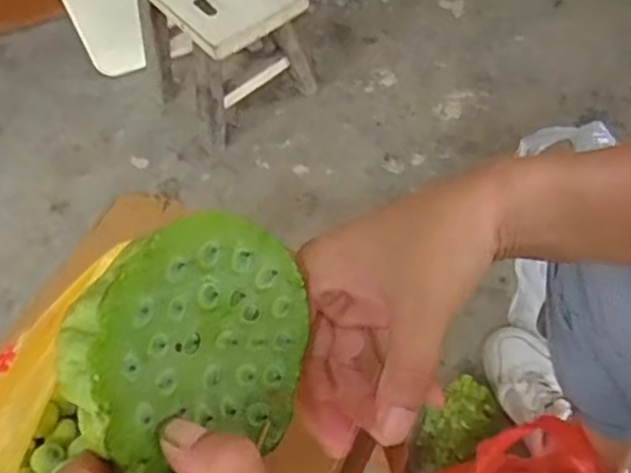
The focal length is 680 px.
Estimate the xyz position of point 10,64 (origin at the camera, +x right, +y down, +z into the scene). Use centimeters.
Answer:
(-49.7, -28.5, 117.6)

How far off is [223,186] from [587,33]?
632mm

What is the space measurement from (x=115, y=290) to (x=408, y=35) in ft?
3.233

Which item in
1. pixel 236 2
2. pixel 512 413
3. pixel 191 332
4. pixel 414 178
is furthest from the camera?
pixel 414 178

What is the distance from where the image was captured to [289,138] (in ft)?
3.370

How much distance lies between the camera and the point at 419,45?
1.100 metres

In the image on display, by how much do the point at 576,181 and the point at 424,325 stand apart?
0.357 ft

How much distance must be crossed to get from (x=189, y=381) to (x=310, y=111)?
83.7 cm

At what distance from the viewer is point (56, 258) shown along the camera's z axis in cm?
98.3

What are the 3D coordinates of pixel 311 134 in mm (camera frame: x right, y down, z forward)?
(-5, -155, 1031)

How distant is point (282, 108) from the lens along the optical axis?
105.9cm

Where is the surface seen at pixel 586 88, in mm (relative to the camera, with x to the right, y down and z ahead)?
(424, -232, 1019)

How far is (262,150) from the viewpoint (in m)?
1.018

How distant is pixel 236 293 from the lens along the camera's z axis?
259 millimetres

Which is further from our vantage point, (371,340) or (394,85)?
(394,85)

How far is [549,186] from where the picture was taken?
307 millimetres

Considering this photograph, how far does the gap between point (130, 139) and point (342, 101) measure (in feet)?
1.072

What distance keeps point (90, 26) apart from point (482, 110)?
0.607 meters

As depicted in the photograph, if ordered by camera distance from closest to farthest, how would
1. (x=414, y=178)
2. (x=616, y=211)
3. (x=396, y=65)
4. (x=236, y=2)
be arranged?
(x=616, y=211) → (x=236, y=2) → (x=414, y=178) → (x=396, y=65)

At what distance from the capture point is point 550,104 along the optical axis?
1.007 metres

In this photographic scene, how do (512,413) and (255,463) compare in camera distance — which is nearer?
(255,463)

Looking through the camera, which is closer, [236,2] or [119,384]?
[119,384]

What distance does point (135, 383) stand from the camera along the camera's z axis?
0.737 feet
